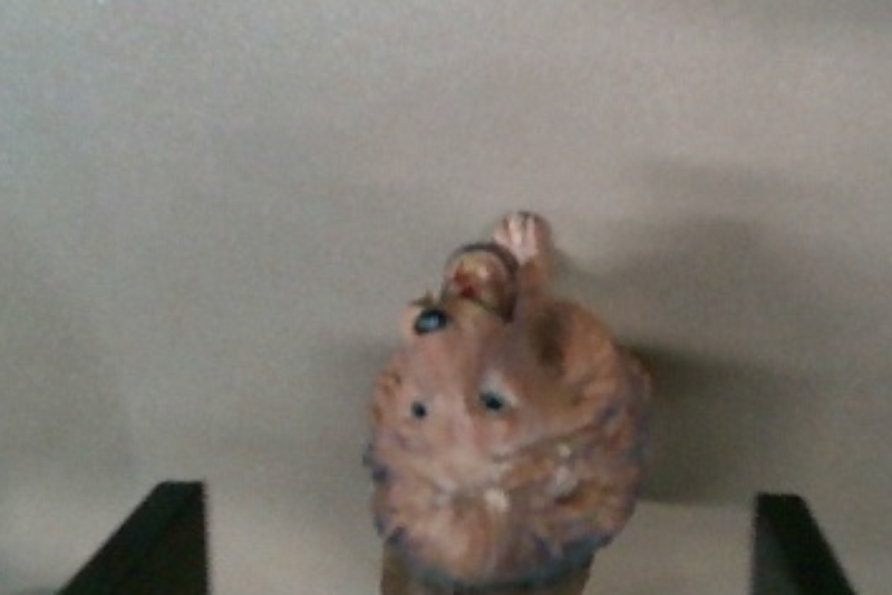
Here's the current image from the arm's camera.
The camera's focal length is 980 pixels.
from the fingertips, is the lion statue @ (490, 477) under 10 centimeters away Yes.
